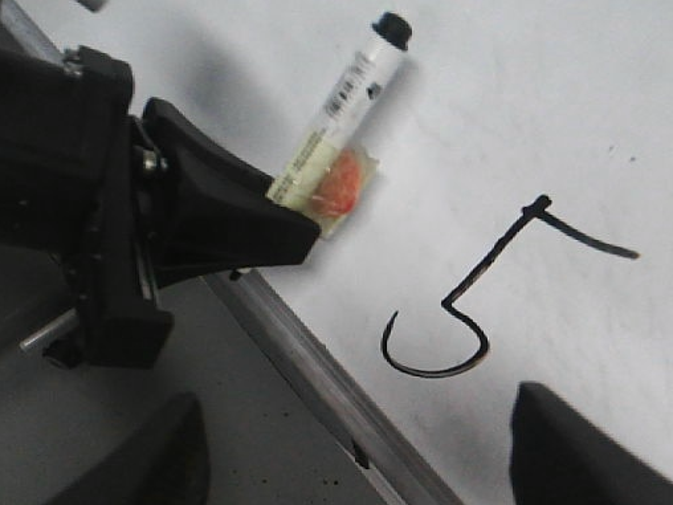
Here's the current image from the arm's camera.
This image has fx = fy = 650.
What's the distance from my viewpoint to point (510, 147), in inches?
9.5 in
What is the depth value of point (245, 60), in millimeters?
326 mm
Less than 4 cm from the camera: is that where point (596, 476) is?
No
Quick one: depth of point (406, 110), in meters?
0.270 m
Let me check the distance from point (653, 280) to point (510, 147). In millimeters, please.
69 mm
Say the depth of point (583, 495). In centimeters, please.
8.3 cm
